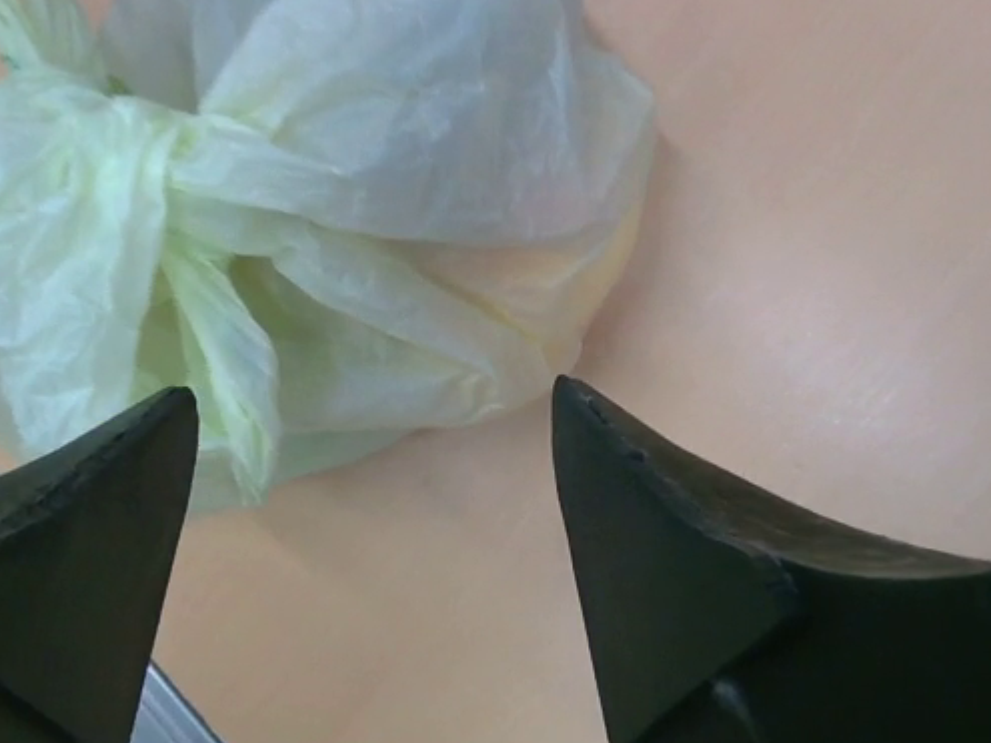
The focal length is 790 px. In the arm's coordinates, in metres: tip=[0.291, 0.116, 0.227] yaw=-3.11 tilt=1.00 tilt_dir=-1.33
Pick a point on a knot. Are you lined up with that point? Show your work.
Knot: at (149, 145)
Spot straight below the gripper: (495, 386)
Error right in the image ≈ -0.074 m
Error up in the image ≈ 0.065 m
Image right, in the arm's axes = (cos(yaw), sin(yaw)) = (cos(-3.11), sin(-3.11)) = (-1.000, -0.032)
Image up, in the arm's axes = (-sin(yaw), cos(yaw)) = (0.032, -1.000)
Move = error right × image right + error up × image up = -0.074 × (-1.000, -0.032) + 0.065 × (0.032, -1.000) = (0.076, -0.063) m
Goal = tip + move = (0.291, 0.116) + (0.076, -0.063) = (0.367, 0.053) m
Distance to move = √(0.076² + (-0.063)²) = 0.099 m
Lined up (within 0.02 m)? 0.099 ≥ 0.02, so no
